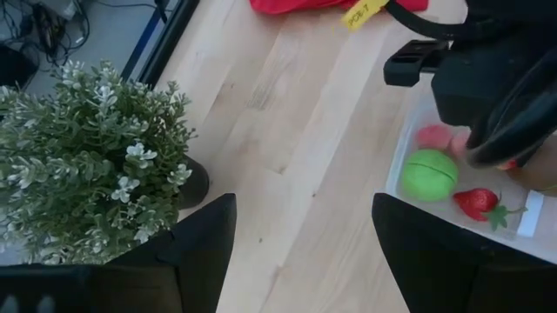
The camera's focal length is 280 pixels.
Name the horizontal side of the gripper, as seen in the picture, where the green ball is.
right
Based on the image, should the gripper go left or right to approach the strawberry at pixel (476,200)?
right
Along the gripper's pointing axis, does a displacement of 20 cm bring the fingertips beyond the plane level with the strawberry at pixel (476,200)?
yes
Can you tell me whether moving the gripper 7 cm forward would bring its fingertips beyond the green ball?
no
